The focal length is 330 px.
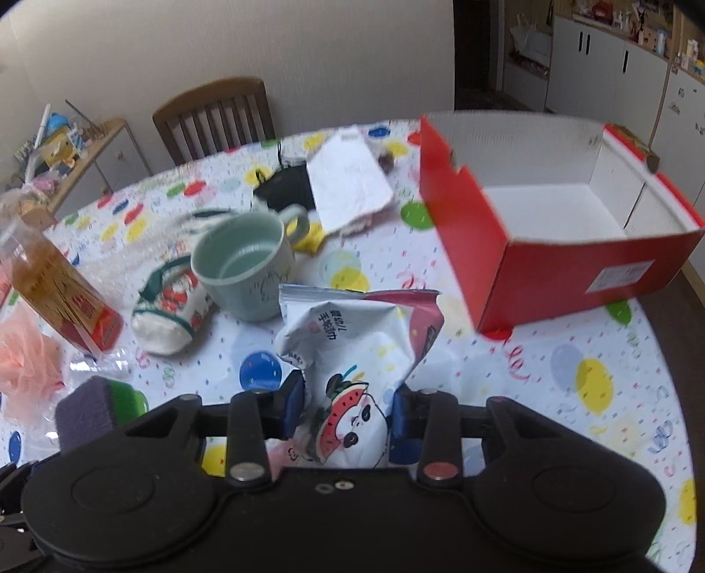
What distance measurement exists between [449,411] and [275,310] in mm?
229

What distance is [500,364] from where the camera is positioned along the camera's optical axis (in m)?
0.248

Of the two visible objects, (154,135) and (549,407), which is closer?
(549,407)

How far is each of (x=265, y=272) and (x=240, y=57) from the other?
3.501ft

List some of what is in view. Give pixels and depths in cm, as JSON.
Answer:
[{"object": "tissue packet", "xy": [353, 353], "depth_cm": 13.1}]

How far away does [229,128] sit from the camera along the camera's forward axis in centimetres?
104.3

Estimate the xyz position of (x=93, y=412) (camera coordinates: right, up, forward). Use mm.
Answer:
(-138, -60, 132)

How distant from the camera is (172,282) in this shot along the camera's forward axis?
27.7 cm

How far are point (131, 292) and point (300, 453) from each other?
1.176 ft

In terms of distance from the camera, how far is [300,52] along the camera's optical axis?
0.891m

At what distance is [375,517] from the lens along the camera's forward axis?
4.6 cm

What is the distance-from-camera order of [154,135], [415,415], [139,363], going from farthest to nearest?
[154,135] > [139,363] > [415,415]

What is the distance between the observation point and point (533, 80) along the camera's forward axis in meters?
1.830

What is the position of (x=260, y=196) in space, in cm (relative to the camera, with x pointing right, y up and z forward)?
(-11.4, 14.0, 41.3)

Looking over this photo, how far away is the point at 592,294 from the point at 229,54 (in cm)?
121.2

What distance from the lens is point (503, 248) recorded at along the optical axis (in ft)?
0.616

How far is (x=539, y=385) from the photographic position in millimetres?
231

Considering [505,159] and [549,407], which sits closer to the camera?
[549,407]
